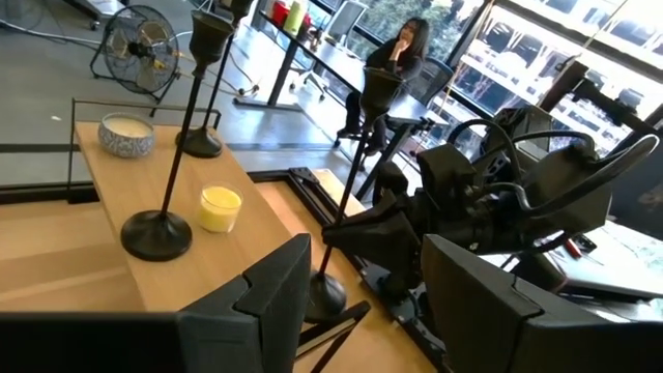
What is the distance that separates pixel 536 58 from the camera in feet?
9.57

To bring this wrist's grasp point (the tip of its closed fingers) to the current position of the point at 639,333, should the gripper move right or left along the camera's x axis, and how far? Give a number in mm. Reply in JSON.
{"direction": "right", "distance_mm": 24}

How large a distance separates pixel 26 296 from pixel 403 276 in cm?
43.7

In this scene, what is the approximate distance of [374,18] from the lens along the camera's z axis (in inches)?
145.25

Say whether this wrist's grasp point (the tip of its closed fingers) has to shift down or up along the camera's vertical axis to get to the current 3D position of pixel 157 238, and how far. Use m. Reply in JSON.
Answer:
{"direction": "down", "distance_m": 0.031}

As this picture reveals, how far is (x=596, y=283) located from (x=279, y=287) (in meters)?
1.02

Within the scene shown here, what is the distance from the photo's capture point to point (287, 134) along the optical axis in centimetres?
297.1

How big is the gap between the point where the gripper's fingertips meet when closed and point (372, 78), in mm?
165

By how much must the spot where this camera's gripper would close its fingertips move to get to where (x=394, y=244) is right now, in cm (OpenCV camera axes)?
(4.2, 2.9, 18.7)

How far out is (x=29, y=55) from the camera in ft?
7.00

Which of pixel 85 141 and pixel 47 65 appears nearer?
pixel 85 141

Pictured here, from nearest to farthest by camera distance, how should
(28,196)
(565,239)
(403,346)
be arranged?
1. (565,239)
2. (28,196)
3. (403,346)

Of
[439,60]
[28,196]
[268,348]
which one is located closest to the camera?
[268,348]

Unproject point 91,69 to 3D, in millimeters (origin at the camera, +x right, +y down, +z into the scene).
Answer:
(-1677, -826, 2288)

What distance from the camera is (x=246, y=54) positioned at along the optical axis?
3.75m

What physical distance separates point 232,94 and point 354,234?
3020 millimetres

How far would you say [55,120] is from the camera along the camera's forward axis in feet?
5.90

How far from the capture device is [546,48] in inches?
113.05

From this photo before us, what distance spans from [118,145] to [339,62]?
2204 mm

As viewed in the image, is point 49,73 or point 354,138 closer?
point 49,73

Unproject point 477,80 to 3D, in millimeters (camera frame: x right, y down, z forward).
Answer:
(1370, -1052, 3209)

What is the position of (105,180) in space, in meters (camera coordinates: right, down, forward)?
(-0.268, -0.010, 0.388)

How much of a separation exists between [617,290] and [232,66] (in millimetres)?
3531

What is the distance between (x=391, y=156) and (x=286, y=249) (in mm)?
2292

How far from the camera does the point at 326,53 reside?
249.2 cm

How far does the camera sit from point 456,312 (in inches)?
3.19

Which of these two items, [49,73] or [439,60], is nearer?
[49,73]
